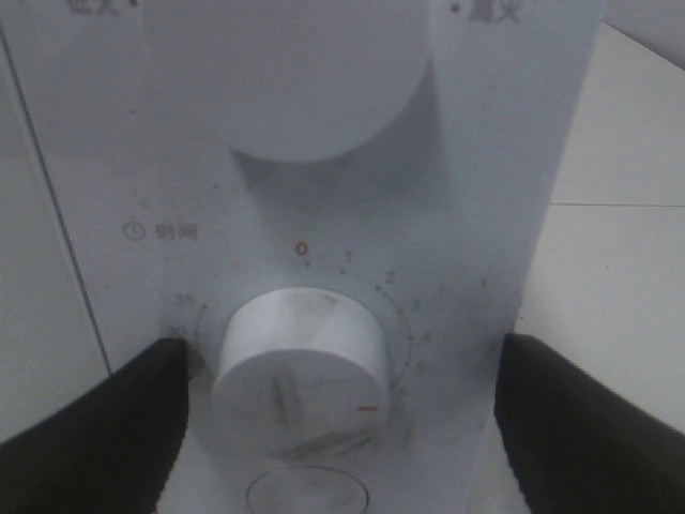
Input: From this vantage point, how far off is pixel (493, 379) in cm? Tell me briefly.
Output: The range from the camera to pixel (493, 379) is 12.9 centimeters.
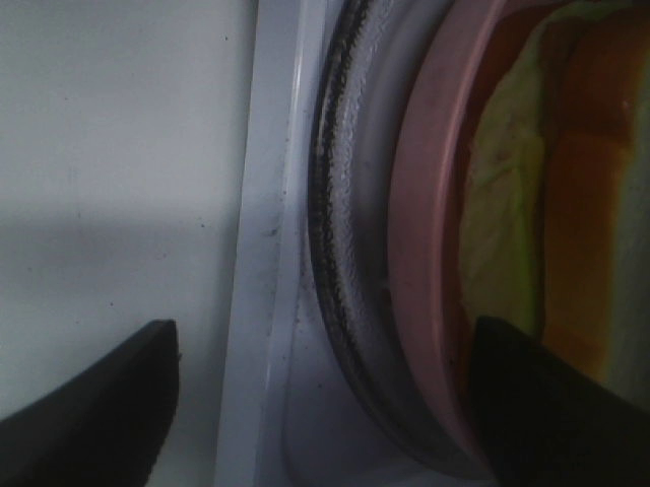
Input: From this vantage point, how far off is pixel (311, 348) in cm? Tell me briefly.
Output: The range from the camera to pixel (311, 348) is 16.2 centimeters.
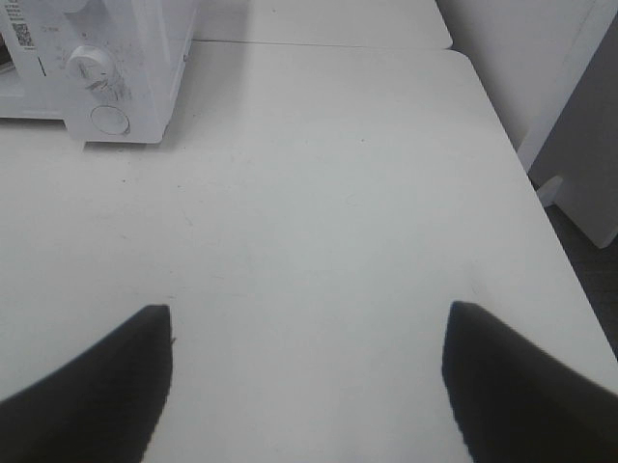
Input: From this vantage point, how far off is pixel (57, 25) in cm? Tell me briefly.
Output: The range from the camera to pixel (57, 25) is 41.5 centimeters.
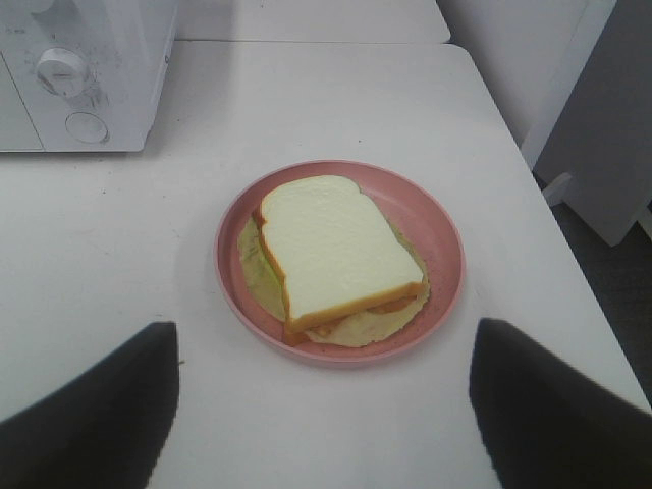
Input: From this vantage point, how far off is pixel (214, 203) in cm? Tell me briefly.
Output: The range from the camera to pixel (214, 203) is 48.8 centimeters.
